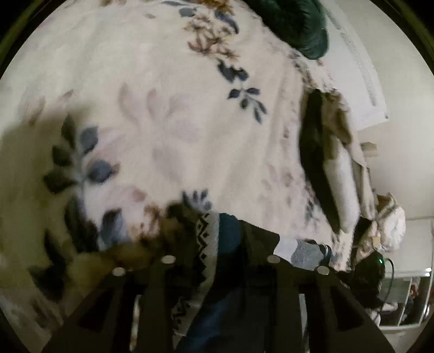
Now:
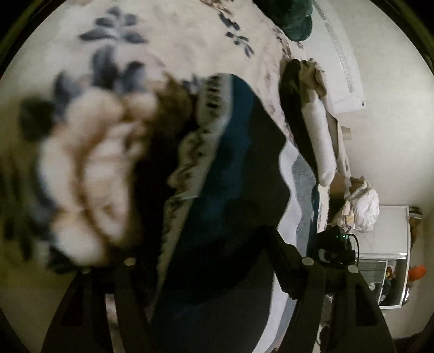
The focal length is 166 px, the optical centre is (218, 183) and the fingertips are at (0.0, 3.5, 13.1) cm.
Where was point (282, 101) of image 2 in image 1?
[303, 158]
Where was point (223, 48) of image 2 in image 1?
[223, 126]
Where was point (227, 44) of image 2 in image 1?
[230, 115]
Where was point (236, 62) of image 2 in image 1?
[243, 140]
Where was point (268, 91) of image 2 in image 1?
[286, 156]
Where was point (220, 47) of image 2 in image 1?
[220, 125]
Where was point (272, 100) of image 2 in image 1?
[290, 165]
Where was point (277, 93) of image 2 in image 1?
[297, 151]
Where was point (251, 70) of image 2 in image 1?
[262, 142]
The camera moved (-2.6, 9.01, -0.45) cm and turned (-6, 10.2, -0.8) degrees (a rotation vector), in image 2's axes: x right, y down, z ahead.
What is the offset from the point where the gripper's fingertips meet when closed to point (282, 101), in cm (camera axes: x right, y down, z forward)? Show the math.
Match in image 1: (303, 158)
Lens distortion: too large to triangulate
Depth ≈ 27.3 cm
Right of the camera ≈ 12.3 cm
Down from the camera ≈ -15.6 cm
Offset = (right, down, depth) - fingertips = (12.3, -15.6, 27.3) - (0.0, 3.5, 13.1) = (12.3, -19.1, 14.2) cm
If I closed now, would that point be between the fingertips? no
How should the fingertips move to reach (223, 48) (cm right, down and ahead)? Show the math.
Match in image 1: (223, 126)
Lens distortion: too large to triangulate
Depth ≈ 15.1 cm
Right of the camera ≈ 0.6 cm
Down from the camera ≈ -16.3 cm
Offset = (right, down, depth) - fingertips = (0.6, -16.3, 15.1) - (0.0, 3.5, 13.1) = (0.6, -19.8, 2.0) cm
If I closed now, would that point be between the fingertips? no
